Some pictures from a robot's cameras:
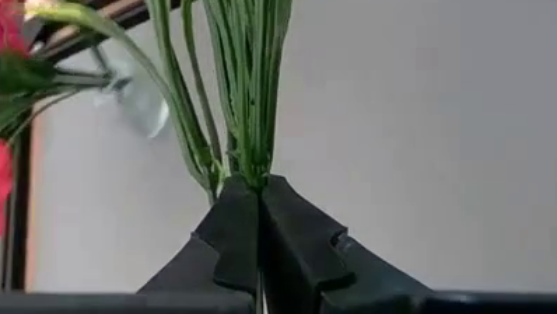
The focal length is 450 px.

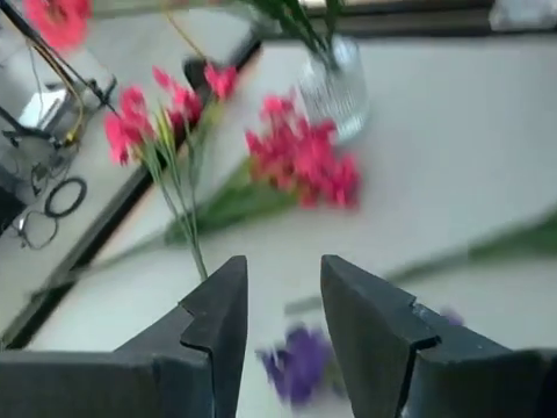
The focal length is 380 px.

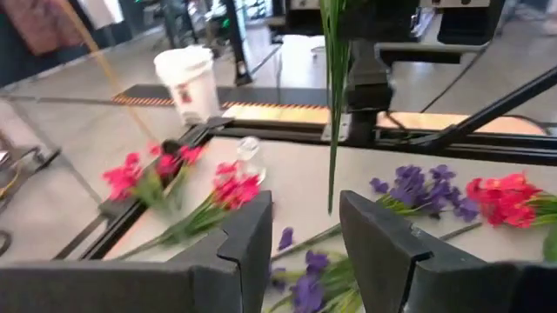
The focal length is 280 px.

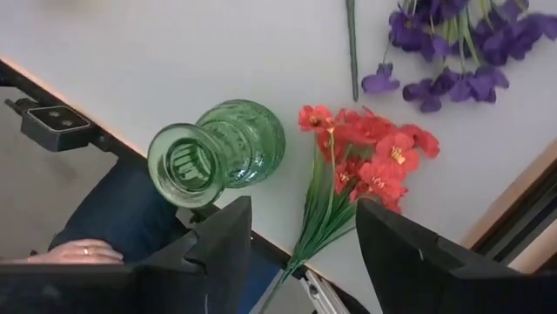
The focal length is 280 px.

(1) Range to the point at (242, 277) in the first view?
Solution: 6.3 centimeters.
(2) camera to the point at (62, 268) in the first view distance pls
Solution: 45.8 centimeters.
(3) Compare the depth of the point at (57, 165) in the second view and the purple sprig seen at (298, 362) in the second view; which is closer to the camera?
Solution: The purple sprig seen at (298, 362) in the second view.
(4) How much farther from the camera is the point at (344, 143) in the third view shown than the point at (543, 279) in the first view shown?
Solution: 27.3 centimeters.
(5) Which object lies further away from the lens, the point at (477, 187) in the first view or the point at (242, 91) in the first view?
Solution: The point at (477, 187) in the first view.
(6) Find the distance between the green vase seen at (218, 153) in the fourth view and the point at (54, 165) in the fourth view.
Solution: 175.9 centimeters.
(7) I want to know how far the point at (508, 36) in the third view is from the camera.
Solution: 356.4 centimeters.
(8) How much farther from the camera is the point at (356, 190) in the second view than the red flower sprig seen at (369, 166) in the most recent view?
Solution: 10.9 centimeters.
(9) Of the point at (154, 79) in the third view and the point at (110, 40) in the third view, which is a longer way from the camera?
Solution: The point at (110, 40) in the third view.
